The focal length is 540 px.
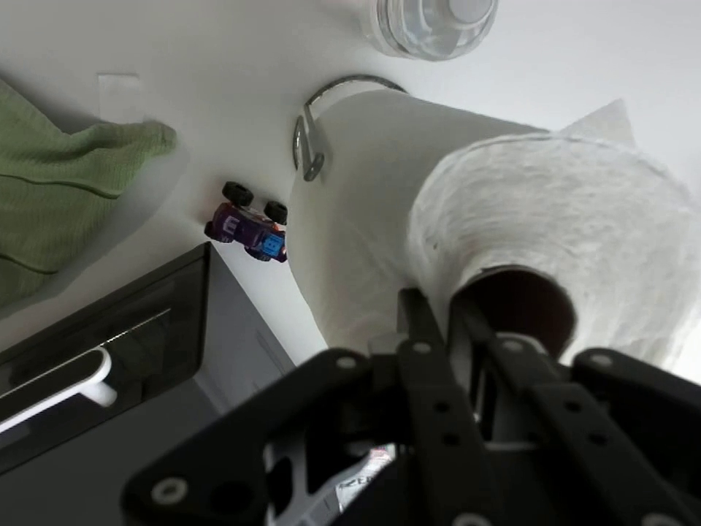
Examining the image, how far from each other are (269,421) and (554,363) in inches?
2.77

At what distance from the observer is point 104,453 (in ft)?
1.12

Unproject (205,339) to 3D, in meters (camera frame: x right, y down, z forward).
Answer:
(-0.098, 0.052, 0.359)

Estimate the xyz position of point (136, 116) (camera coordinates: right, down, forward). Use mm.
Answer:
(-183, -125, 456)

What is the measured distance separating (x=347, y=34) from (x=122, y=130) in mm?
208

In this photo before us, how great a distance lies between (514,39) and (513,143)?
37.5 cm

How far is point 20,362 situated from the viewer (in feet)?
1.55

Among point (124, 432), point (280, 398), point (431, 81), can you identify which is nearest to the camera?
point (280, 398)

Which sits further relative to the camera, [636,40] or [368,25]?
[636,40]

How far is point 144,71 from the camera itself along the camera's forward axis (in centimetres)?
44.4

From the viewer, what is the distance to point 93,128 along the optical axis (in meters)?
0.44

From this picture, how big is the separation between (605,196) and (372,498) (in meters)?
0.12

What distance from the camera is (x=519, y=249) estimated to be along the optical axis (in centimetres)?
16.4

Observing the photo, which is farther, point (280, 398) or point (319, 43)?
point (319, 43)

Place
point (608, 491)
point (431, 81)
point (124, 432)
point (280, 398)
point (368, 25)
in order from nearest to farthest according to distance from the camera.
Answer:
point (608, 491) < point (280, 398) < point (124, 432) < point (368, 25) < point (431, 81)

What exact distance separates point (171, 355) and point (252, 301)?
0.17 meters

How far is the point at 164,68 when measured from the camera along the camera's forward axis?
445 millimetres

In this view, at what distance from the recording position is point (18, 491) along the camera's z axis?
0.34 m

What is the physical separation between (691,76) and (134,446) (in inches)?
22.50

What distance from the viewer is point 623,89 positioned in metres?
0.51

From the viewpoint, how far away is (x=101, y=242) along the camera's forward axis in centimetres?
49.4

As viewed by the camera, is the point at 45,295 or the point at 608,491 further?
the point at 45,295

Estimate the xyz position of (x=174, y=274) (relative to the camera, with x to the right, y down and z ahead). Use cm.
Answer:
(-15.5, 1.0, 46.7)
